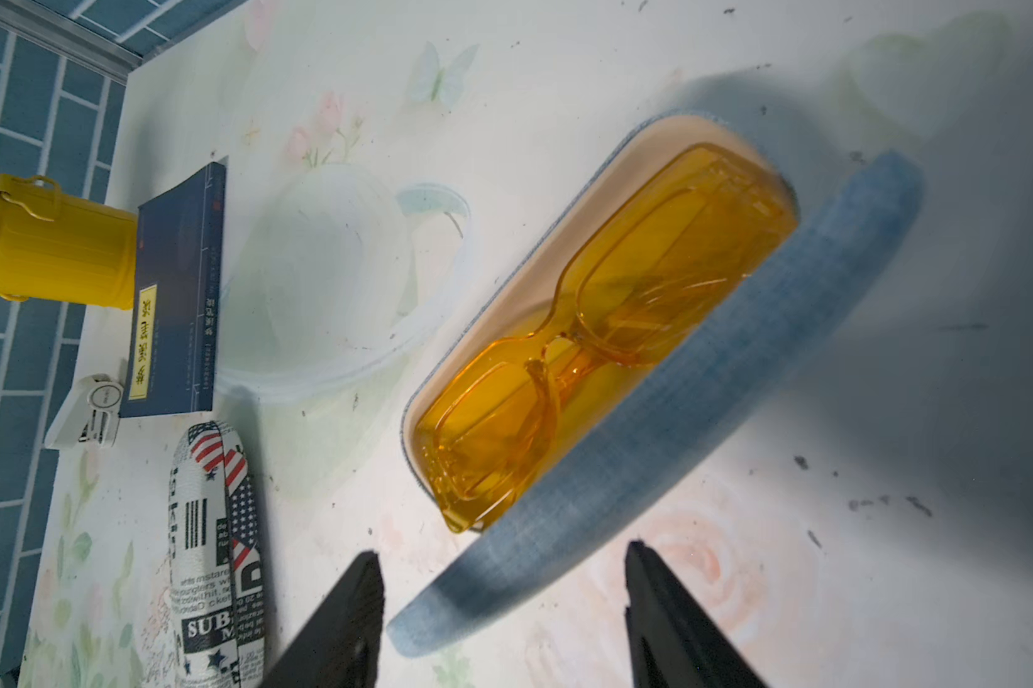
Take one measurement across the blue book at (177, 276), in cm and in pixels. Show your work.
True size ≈ 18.5 cm
Edges: (165, 413), (187, 179)
Size in the image = √((187 − 165)² + (413 − 179)²) = 235 px
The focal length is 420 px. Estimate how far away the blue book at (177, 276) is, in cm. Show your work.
Depth = focal length × true size ÷ size in the image = 420 × 18.5 ÷ 235 = 33.1 cm
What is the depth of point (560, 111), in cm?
18.9
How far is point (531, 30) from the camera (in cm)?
20.4
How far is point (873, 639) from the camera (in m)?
0.12
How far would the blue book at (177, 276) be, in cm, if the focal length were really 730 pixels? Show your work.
Depth = focal length × true size ÷ size in the image = 730 × 18.5 ÷ 235 = 57.5 cm
